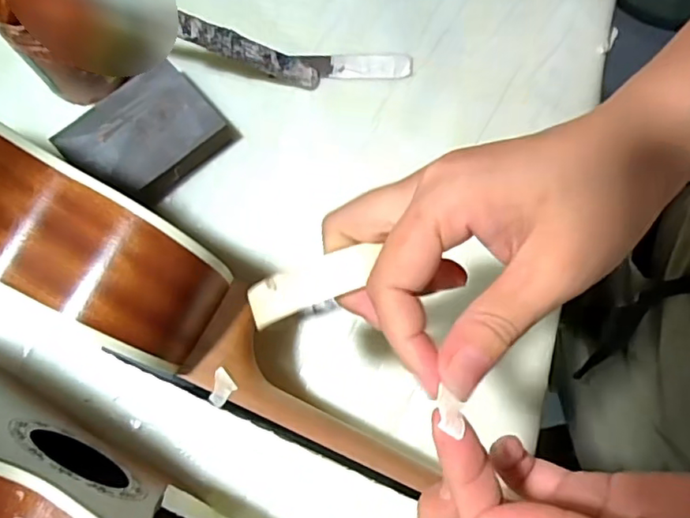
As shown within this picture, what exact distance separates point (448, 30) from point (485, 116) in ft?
0.24

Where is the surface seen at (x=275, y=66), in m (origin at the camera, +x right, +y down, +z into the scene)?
(-0.049, -0.135, 0.408)

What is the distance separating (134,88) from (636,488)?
0.37 metres

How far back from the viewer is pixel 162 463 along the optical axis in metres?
0.36

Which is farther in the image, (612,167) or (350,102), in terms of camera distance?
(350,102)

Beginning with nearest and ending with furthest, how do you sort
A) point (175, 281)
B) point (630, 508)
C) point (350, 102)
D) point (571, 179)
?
point (571, 179), point (630, 508), point (175, 281), point (350, 102)

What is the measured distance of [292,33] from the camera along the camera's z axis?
0.43 metres

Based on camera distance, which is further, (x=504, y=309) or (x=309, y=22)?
(x=309, y=22)

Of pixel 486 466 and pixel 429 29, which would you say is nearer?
pixel 486 466

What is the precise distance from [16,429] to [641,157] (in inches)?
11.47

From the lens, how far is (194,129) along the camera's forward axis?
393mm

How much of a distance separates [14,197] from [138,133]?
137 millimetres

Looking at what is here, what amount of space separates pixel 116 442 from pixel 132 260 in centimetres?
16.1

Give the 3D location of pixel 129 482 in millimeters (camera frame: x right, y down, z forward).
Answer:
(-112, 116, 302)

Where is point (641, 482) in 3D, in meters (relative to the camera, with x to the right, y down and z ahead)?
(0.111, 0.083, 0.217)

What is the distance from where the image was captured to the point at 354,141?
0.42 m

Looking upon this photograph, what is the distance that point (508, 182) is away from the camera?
180 mm

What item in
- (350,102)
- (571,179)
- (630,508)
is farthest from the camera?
(350,102)

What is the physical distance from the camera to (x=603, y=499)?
0.22 metres

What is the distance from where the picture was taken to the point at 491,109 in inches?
16.53

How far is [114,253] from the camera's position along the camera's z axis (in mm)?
255

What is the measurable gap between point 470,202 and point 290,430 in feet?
0.57

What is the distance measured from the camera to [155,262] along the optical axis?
26.1cm
